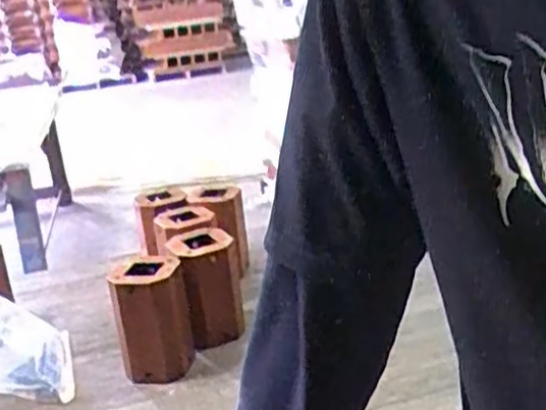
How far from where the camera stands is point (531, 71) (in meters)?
0.404

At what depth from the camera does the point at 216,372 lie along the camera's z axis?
1.123 m

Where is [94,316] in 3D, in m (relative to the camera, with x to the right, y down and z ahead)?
(-0.331, 0.207, 1.344)

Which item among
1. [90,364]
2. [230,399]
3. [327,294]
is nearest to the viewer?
[327,294]

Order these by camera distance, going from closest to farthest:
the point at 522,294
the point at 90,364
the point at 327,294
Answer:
the point at 522,294 < the point at 327,294 < the point at 90,364

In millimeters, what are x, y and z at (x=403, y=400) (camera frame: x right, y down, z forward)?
(181, 269, 992)

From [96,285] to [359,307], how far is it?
961 millimetres

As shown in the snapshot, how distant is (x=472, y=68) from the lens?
398 mm

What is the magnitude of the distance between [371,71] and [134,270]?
2.490 feet

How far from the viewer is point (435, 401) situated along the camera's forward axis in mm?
985

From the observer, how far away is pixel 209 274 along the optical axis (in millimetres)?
1172

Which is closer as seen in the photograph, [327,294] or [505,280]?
[505,280]

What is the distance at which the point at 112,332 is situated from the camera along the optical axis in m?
1.312

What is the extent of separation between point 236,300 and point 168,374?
172mm

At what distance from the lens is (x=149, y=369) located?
110.2 centimetres

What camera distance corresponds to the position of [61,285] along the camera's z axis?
151.2cm

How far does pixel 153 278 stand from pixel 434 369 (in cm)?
44.0

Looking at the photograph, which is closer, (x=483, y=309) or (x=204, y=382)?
(x=483, y=309)

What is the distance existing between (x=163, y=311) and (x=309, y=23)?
645 millimetres

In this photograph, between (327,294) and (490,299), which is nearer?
(490,299)

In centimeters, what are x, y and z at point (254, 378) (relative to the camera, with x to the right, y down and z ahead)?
(-1.6, 14.7, 61.1)

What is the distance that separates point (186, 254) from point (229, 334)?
16.3cm

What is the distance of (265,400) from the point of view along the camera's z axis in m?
0.611
